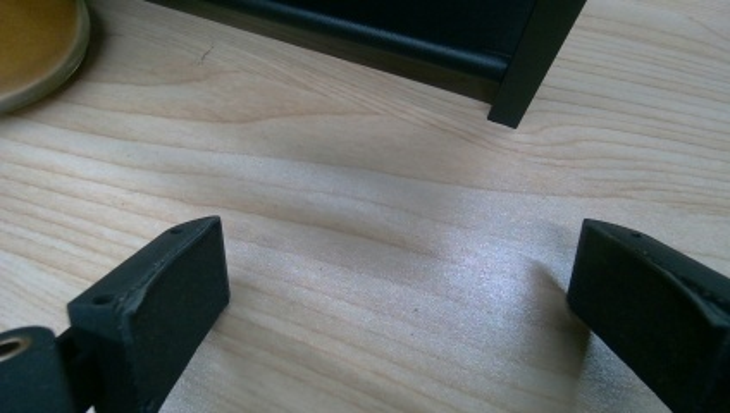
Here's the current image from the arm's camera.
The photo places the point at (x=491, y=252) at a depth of 3.7 inches.
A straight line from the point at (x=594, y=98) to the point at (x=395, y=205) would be 3.0 inches long.
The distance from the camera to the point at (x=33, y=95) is 4.4 inches.
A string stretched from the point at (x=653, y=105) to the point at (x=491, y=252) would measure 3.0 inches.
